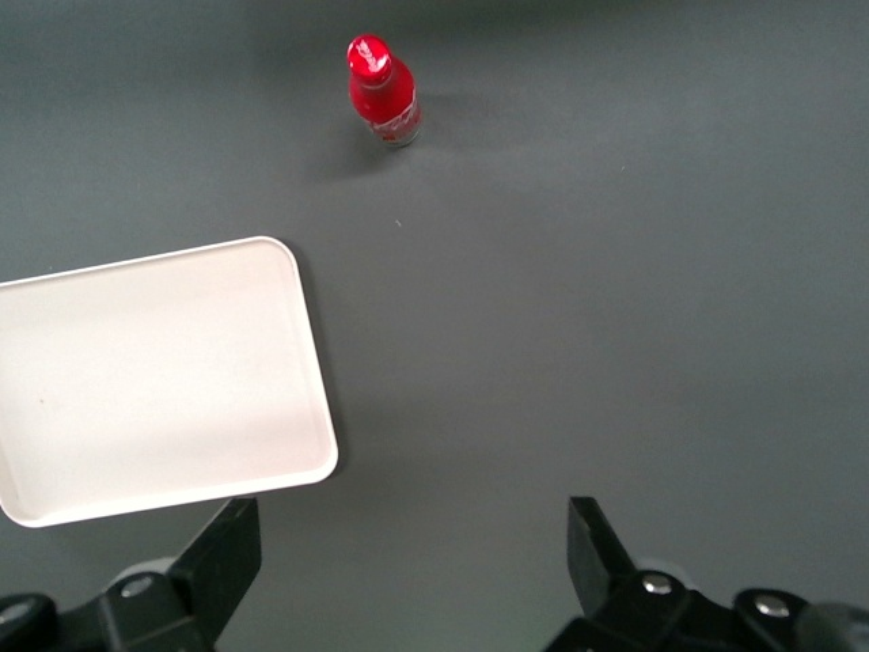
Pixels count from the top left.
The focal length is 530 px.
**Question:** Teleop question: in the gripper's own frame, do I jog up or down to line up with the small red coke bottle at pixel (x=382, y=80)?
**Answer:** up

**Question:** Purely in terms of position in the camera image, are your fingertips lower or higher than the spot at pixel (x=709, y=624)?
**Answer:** higher

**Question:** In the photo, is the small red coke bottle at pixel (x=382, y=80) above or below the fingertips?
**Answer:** above

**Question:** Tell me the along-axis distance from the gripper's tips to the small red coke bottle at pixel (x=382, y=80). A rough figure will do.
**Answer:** 23 cm

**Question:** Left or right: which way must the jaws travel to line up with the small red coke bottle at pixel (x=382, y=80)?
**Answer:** left

